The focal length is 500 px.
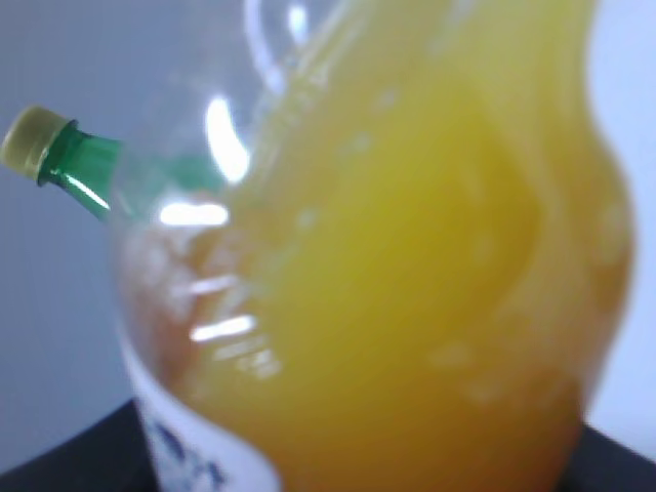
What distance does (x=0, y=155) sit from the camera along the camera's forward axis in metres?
0.21

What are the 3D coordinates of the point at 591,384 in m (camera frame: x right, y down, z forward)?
(0.111, 0.065, 0.215)

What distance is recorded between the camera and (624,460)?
2.70 inches

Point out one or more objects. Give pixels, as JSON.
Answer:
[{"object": "juice bottle", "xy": [410, 265]}]

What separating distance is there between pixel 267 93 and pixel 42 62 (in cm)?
13.6

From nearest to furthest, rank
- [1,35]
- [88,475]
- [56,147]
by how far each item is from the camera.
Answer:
1. [88,475]
2. [56,147]
3. [1,35]

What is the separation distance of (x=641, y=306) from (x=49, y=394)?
34.0cm

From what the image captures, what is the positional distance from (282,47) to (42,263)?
213mm

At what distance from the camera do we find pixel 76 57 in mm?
311

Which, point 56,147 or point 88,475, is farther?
point 56,147

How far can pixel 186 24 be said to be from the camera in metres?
0.32

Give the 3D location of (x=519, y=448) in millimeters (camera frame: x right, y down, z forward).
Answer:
(28, 32, 76)

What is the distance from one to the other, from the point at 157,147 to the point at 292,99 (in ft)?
0.31

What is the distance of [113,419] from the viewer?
0.08m

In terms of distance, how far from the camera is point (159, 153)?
12.69 inches

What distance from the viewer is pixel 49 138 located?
0.686 ft

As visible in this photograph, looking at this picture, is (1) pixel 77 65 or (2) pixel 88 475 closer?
(2) pixel 88 475

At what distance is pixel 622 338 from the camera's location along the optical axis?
198mm
